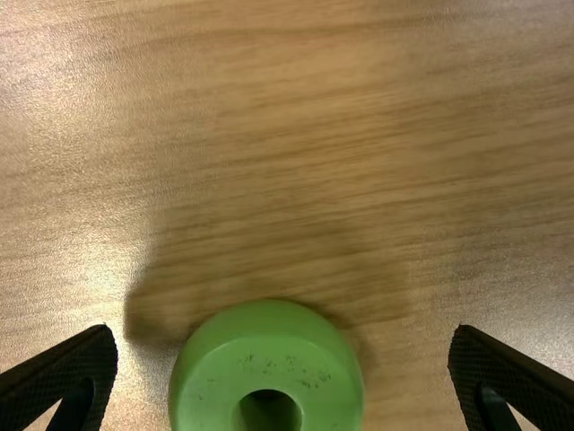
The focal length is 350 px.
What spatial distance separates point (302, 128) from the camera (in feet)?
0.320

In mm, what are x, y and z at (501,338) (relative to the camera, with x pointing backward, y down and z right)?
(-110, 39, 70)

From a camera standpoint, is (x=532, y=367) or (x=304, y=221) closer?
(x=532, y=367)

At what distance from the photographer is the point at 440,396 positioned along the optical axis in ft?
0.367

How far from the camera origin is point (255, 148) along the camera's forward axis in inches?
3.85

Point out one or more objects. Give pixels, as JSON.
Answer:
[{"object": "light green ring", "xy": [267, 373]}]

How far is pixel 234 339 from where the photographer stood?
8.5 centimetres

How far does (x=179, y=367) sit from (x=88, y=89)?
78mm

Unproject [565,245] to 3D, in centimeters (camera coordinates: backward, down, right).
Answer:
(-10.6, 0.9, 8.8)

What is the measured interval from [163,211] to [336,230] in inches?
1.97

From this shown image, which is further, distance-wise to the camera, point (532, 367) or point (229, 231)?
point (229, 231)

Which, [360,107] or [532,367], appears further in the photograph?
[360,107]

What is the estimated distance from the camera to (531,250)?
106 mm

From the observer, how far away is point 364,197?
0.331 ft

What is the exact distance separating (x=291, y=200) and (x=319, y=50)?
4.2 centimetres

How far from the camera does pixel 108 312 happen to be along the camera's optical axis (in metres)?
0.103

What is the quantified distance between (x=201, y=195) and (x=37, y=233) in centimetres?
4.8

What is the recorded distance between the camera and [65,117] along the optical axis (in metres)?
0.094
